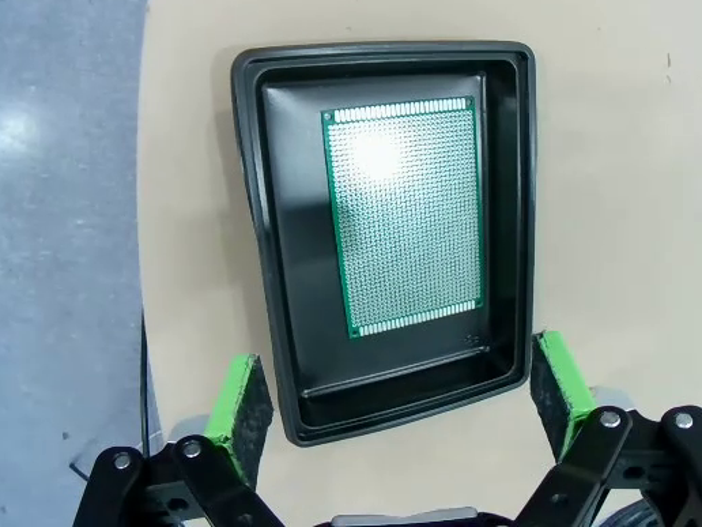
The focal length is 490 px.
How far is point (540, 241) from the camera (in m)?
0.28
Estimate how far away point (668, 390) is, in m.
0.38
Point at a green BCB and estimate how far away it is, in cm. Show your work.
Pixel: (404, 215)
Edges: (396, 104), (423, 321)
Size in the image = √((423 - 396)² + (321 - 104)²) = 219 px
Actual size ≈ 11.8 cm
Distance = focal length × actual size / size in the image = 490 × 11.8 / 219 = 26.4 cm
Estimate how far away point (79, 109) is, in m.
0.92
